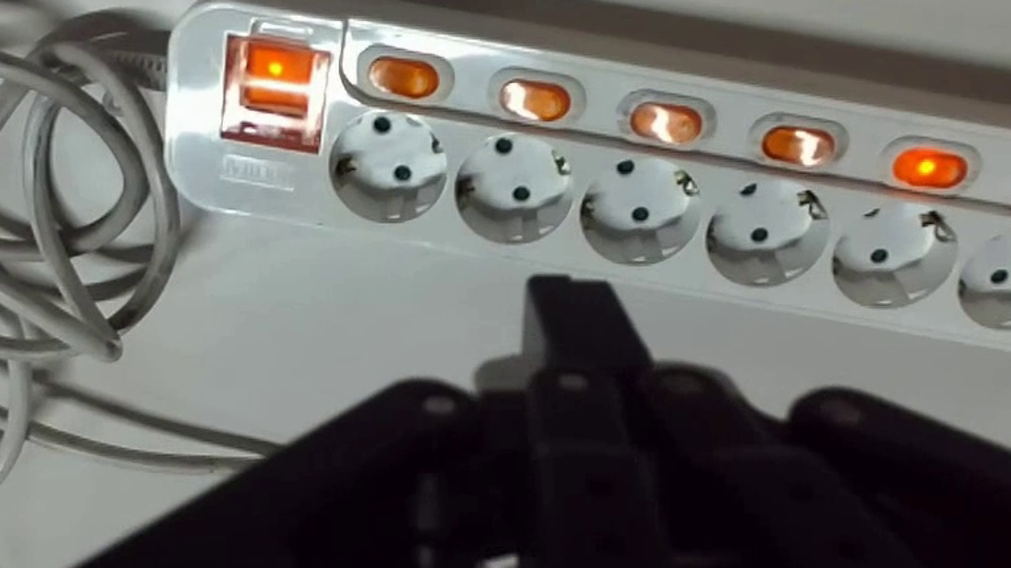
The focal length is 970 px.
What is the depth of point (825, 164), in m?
0.308
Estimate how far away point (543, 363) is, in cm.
14.3
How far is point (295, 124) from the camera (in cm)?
31.5
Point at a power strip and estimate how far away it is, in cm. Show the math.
Pixel: (638, 162)
Edges: (632, 283), (673, 49)
Span in the image = sqrt((673 - 632)^2 + (283 - 49)^2) = 238 px
Real span: about 7.9 cm
Depth = focal length * real span / span in the image = 970 * 7.9 / 238 = 32.2 cm
